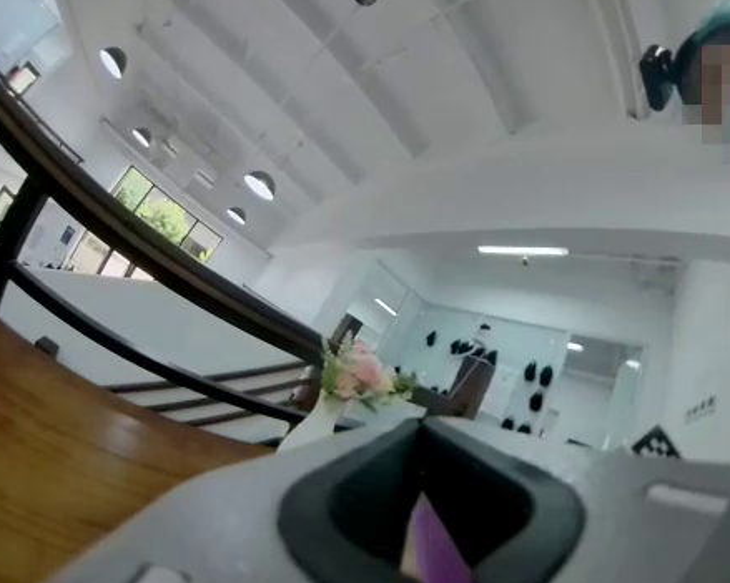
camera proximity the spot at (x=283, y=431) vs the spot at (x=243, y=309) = the spot at (x=243, y=309)
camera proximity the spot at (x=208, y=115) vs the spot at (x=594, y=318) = the spot at (x=594, y=318)
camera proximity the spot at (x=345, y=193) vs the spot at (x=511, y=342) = the spot at (x=511, y=342)
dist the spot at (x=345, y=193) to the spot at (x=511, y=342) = 4.1 m
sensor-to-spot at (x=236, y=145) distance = 4.9 m
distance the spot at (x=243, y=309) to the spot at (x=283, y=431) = 2.2 m
